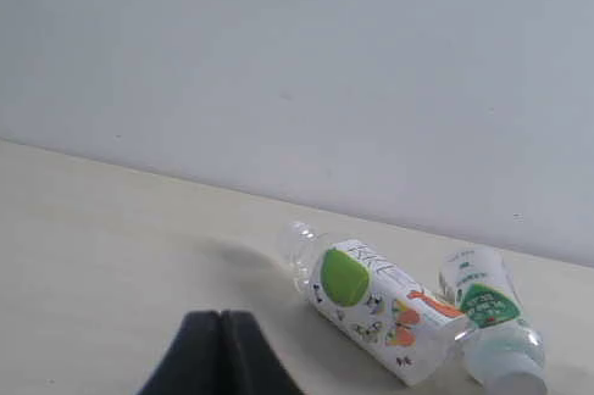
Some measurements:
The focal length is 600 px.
For my lab report, what is the width of the white-capped bottle @ (x=395, y=320)? I need it in inches. Roughly is fine.
Probably around 3 in.

